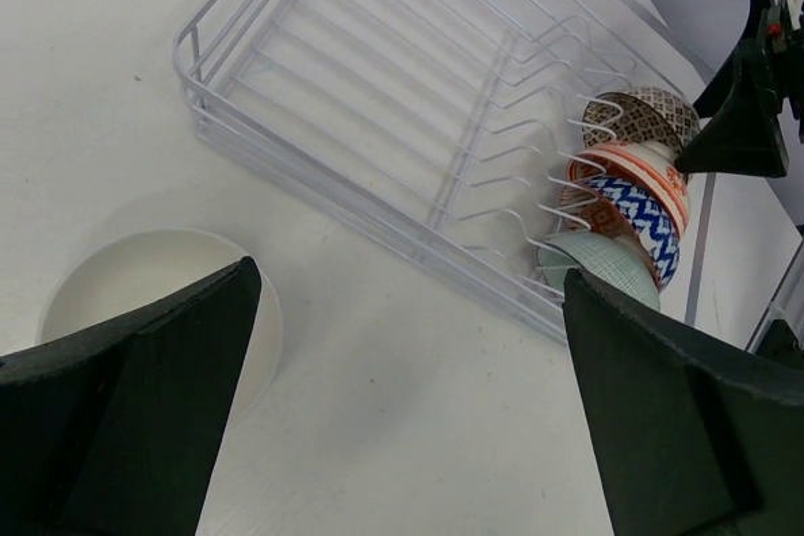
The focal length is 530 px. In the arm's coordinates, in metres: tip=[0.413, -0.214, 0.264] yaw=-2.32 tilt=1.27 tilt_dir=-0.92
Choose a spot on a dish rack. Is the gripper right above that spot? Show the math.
Dish rack: at (401, 58)
Where the gripper would land: (270, 340)
Offset right in the image ≈ 0.096 m
Offset up in the image ≈ 0.258 m
Image right, in the arm's axes = (cos(yaw), sin(yaw)) = (cos(-2.32), sin(-2.32)) = (-0.681, -0.732)
Image up, in the arm's axes = (-sin(yaw), cos(yaw)) = (0.732, -0.681)
Move = offset right × image right + offset up × image up = 0.096 × (-0.681, -0.732) + 0.258 × (0.732, -0.681) = (0.123, -0.246) m
New position = tip + move = (0.413, -0.214) + (0.123, -0.246) = (0.536, -0.460) m
Distance to move = √(0.123² + (-0.246)²) = 0.275 m
Lined up (within 0.02 m)? 0.275 ≥ 0.02, so no
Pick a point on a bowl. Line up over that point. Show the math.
Bowl: at (603, 257)
Where the gripper would land: (270, 340)
Offset right in the image ≈ 0.210 m
Offset up in the image ≈ 0.065 m
Image right, in the arm's axes = (cos(yaw), sin(yaw)) = (cos(-2.32), sin(-2.32)) = (-0.681, -0.732)
Image up, in the arm's axes = (-sin(yaw), cos(yaw)) = (0.732, -0.681)
Move = offset right × image right + offset up × image up = 0.210 × (-0.681, -0.732) + 0.065 × (0.732, -0.681) = (-0.095, -0.198) m
New position = tip + move = (0.413, -0.214) + (-0.095, -0.198) = (0.318, -0.412) m
Distance to move = √((-0.095)² + (-0.198)²) = 0.220 m
Lined up to begin with (within 0.02 m)? 0.220 ≥ 0.02, so no
